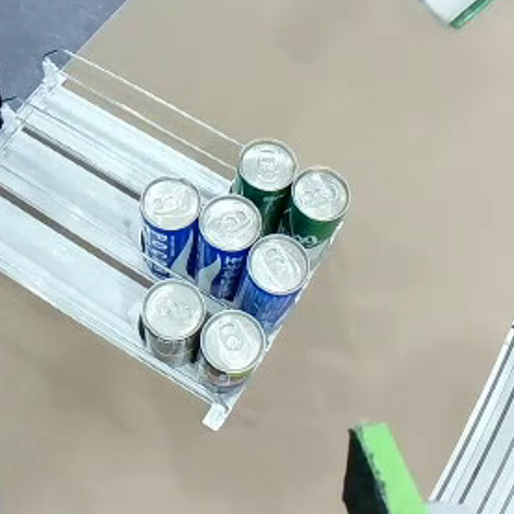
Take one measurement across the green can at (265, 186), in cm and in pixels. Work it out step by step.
Actual span ≈ 4.6 cm
Opposite edges: (235, 178), (287, 192)
Span in pixels = √((287 - 235)² + (192 - 178)²) = 54 px
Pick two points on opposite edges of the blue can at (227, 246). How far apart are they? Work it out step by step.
Actual span ≈ 4.4 cm
Opposite edges: (196, 244), (248, 249)
Span in pixels = √((248 - 196)² + (249 - 244)²) = 52 px
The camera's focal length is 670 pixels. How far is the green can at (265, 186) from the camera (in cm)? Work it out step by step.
Distance = focal length · actual span / span in pixels = 670 · 4.6 / 54 = 57.1 cm
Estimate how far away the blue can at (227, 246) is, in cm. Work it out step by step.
Distance = focal length · actual span / span in pixels = 670 · 4.4 / 52 = 56.7 cm
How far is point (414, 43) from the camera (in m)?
0.804
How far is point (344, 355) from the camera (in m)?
0.649
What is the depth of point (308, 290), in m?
0.676
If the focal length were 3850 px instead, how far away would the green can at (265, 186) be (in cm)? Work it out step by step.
Distance = focal length · actual span / span in pixels = 3850 · 4.6 / 54 = 328.0 cm
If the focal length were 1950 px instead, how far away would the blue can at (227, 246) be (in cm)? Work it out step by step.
Distance = focal length · actual span / span in pixels = 1950 · 4.4 / 52 = 165.0 cm
